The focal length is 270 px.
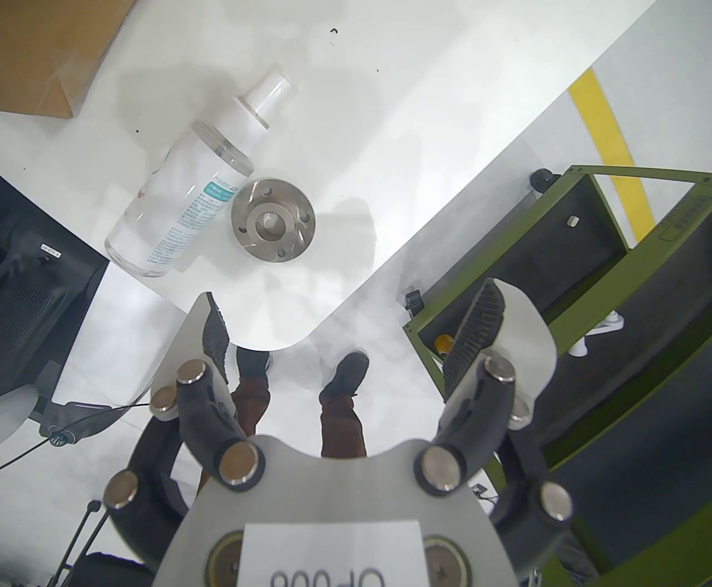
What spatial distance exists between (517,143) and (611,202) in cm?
45.5

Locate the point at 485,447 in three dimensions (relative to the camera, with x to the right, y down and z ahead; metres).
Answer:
(0.034, 0.040, 0.063)

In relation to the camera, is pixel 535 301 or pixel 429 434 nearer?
pixel 535 301

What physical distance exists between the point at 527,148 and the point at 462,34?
793 mm

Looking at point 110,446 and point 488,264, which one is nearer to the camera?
point 488,264

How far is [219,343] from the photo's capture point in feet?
0.34

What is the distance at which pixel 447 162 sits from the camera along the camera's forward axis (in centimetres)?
18.1

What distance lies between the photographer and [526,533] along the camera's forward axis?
55mm

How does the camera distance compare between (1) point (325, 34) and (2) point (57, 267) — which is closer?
(1) point (325, 34)

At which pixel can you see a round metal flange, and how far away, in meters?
(272, 219), 0.174 meters

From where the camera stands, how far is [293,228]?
173mm

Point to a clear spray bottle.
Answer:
(184, 193)

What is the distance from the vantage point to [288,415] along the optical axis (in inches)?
41.34

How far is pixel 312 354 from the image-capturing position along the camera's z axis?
0.95 metres

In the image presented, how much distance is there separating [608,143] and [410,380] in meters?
1.04

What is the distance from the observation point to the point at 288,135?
16.8 centimetres

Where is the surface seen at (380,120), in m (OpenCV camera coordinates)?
(0.023, -0.106, 0.168)

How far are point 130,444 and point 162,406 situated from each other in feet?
4.53

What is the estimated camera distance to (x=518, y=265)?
0.79 meters
